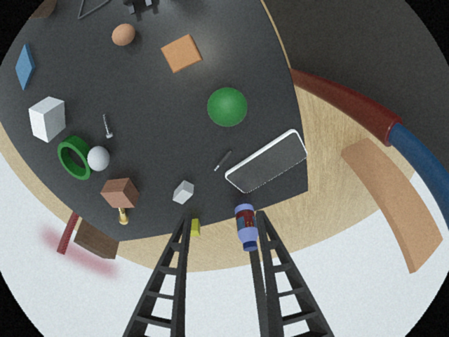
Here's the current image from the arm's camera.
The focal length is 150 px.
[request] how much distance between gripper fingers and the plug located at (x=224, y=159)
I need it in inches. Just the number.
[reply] 5.5
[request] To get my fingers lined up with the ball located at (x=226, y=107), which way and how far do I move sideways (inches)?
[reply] 0.2 to the right
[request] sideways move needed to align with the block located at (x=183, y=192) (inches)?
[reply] 2.8 to the left
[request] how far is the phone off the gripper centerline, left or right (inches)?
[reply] 3.0 to the right
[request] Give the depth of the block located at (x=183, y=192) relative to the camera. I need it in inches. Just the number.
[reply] 10.4
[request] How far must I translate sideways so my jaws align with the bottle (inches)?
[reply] 1.9 to the right
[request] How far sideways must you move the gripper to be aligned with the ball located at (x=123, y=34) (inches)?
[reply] 4.2 to the left
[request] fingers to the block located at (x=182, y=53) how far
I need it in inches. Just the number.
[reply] 6.1
